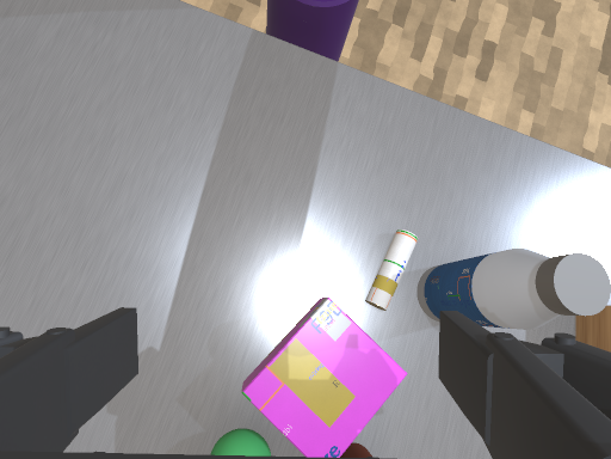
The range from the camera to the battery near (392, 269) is 315mm.
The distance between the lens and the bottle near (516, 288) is 216mm.
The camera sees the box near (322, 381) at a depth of 271mm.
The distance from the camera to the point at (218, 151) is 335mm.
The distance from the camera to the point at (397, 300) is 330mm.
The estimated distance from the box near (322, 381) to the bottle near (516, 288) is 136mm.
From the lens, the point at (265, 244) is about 325mm away.
